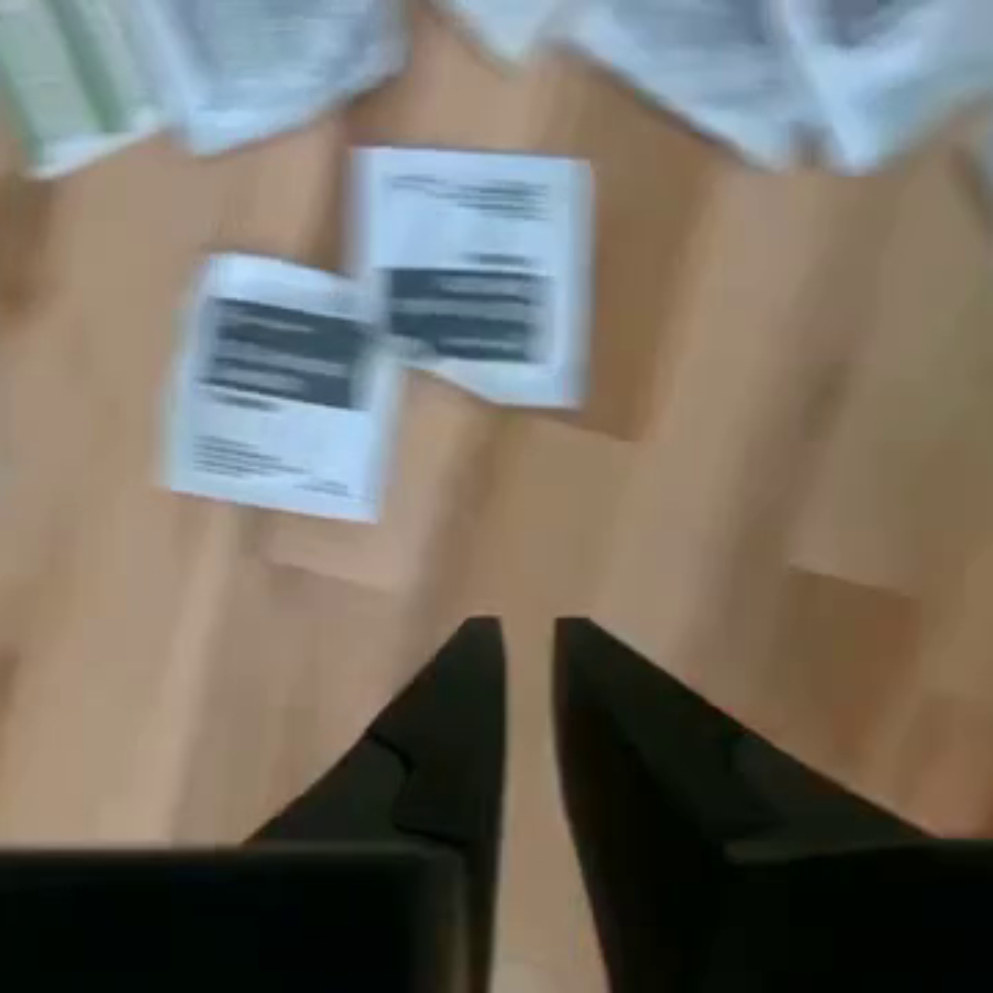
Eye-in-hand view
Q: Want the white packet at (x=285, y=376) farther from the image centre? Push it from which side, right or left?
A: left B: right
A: B
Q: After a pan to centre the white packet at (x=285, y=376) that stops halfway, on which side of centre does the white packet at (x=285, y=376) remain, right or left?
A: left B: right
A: A
